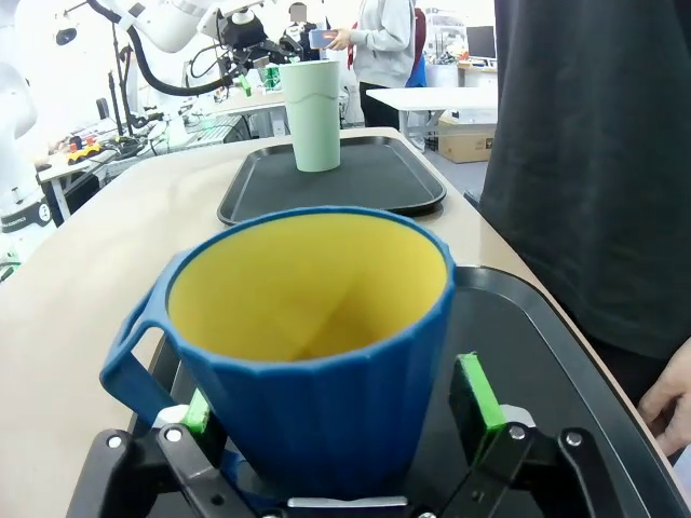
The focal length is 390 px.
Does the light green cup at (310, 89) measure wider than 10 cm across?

nope

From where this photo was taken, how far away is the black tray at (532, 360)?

Close to 22.0 cm.

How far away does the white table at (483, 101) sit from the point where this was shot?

It's about 117.5 cm away.

